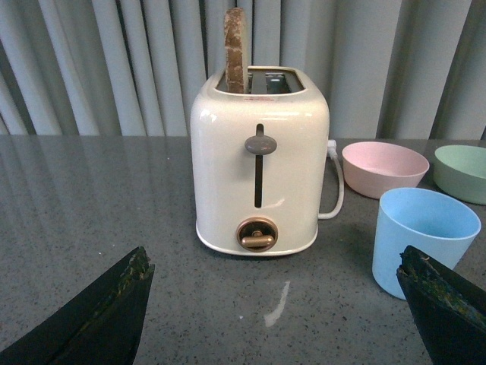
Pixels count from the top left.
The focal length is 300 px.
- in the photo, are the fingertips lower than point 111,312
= no
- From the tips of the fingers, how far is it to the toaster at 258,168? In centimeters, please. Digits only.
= 15.3
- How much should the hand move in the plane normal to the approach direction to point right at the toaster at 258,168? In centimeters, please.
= 0.4 to the right, 4.3 down
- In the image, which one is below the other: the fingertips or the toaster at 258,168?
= the fingertips
